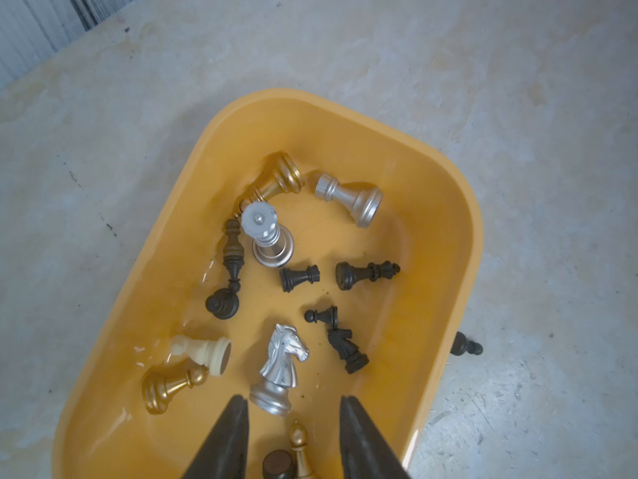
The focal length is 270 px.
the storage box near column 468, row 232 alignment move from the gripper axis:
right 9.8 cm; up 3.1 cm
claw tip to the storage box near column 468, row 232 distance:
12.3 cm
